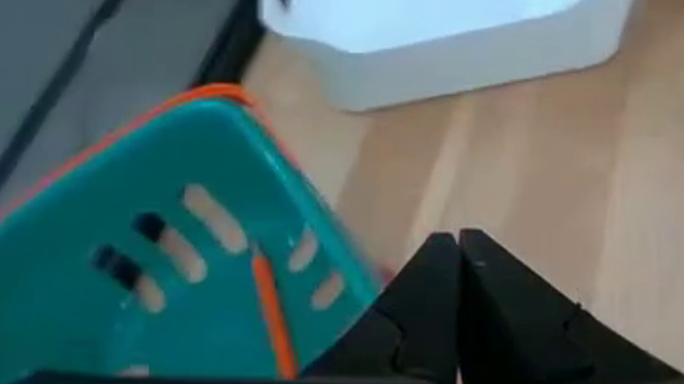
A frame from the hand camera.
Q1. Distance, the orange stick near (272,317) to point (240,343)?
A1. approximately 2.2 centimetres

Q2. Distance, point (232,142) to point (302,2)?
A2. approximately 12.2 centimetres

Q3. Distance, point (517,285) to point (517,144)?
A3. approximately 25.8 centimetres

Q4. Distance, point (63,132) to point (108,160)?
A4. approximately 153.2 centimetres

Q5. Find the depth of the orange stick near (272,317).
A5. approximately 32.0 centimetres

